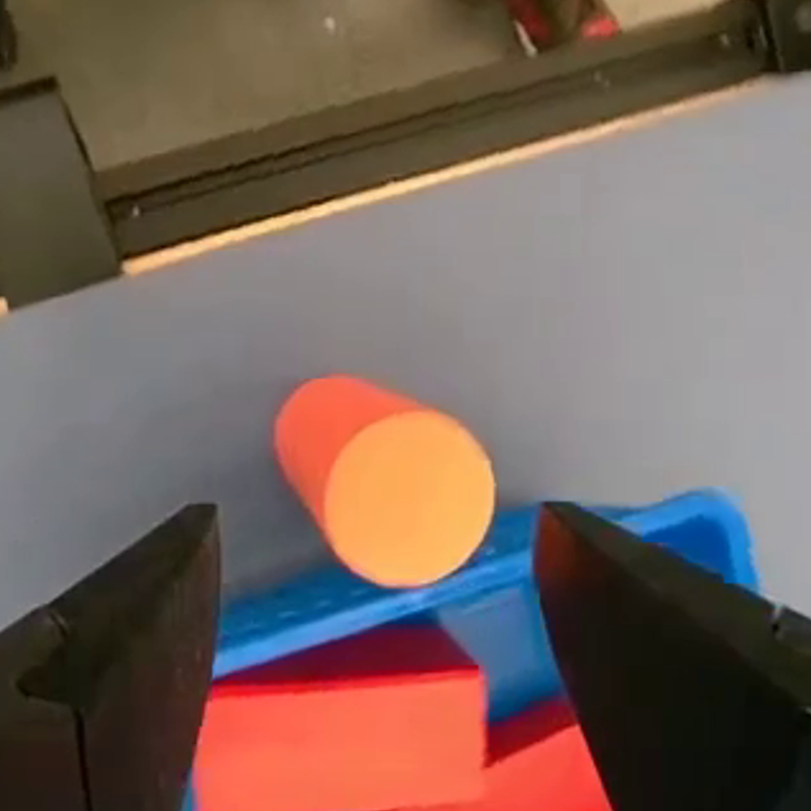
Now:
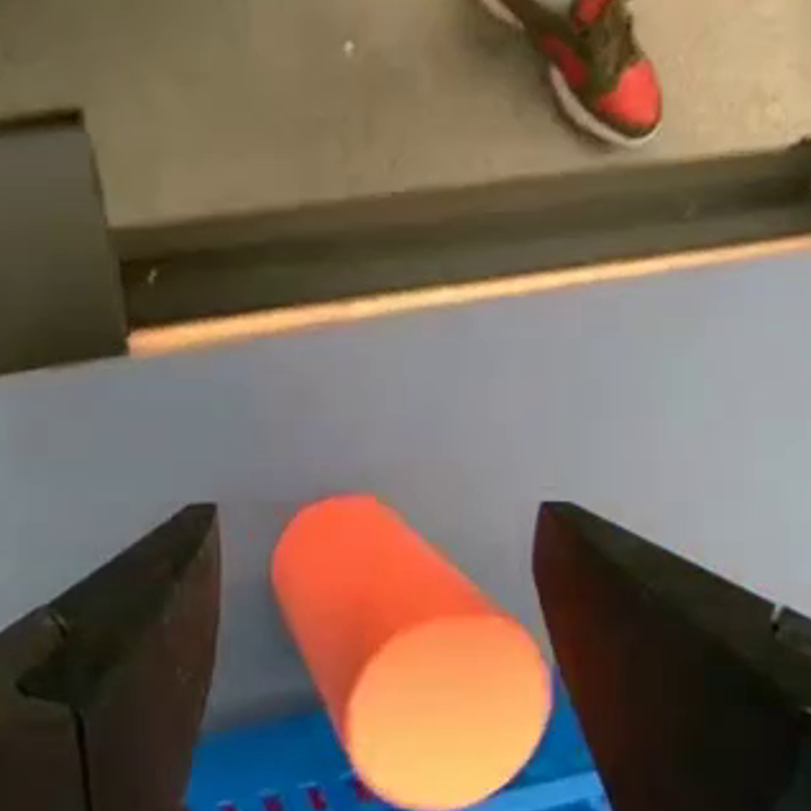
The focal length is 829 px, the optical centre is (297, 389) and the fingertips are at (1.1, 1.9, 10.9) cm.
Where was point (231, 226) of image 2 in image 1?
[201, 155]
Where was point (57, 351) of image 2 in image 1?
[63, 282]
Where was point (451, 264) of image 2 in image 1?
[402, 160]
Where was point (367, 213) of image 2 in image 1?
[317, 128]
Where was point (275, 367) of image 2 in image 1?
[253, 270]
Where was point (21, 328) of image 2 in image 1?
[30, 267]
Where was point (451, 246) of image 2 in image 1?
[401, 144]
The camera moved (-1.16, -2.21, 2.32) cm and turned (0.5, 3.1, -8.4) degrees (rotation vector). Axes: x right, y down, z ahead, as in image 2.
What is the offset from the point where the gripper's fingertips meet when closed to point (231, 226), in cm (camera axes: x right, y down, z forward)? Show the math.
Match in image 1: (201, 155)
Lens distortion: small
With the camera's turn undone = (201, 155) rotated by (-0.5, -3.1, 8.4) degrees = (191, 146)
Parallax in y = 146 - 226 = -80 px
Pixels from centre = 146 - 389 = -243 px
Depth = (focal length × move down - pixels from centre × move ahead) / parallax = (829 × (-2.21) - (-243) × 2.32) / (-80) = (-1832.09 - (-563.76)) / (-80) = -1268.33 / (-80) = 15.9 cm
Right of the camera = (x - centre x) × depth / focal length = (231 - 297) × 15.9 / 829 = -1.3 cm
Down from the camera = (y - centre y) × depth / focal length = (226 - 389) × 15.9 / 829 = -3.1 cm
Offset = (right, down, depth) - fingertips = (-1.3, -3.1, 15.9) - (1.1, 1.9, 10.9) = (-2.4, -5.0, 5.0) cm
Would closing now pinch that exact spot? no
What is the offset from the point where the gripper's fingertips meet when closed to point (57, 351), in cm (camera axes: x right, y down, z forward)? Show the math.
Match in image 1: (63, 282)
Lens distortion: small
With the camera's turn undone = (63, 282) rotated by (-0.5, -3.1, 8.4) degrees = (32, 251)
Parallax in y = 251 - 351 = -100 px
Pixels from centre = 251 - 389 = -138 px
Depth = (focal length × move down - pixels from centre × move ahead) / parallax = (829 × (-2.21) - (-138) × 2.32) / (-100) = (-1832.09 - (-320.16)) / (-100) = -1511.93 / (-100) = 15.1 cm
Right of the camera = (x - centre x) × depth / focal length = (57 - 297) × 15.1 / 829 = -4.4 cm
Down from the camera = (y - centre y) × depth / focal length = (351 - 389) × 15.1 / 829 = -0.7 cm
Offset = (right, down, depth) - fingertips = (-4.4, -0.7, 15.1) - (1.1, 1.9, 10.9) = (-5.5, -2.6, 4.2) cm
Would closing now pinch that exact spot? no
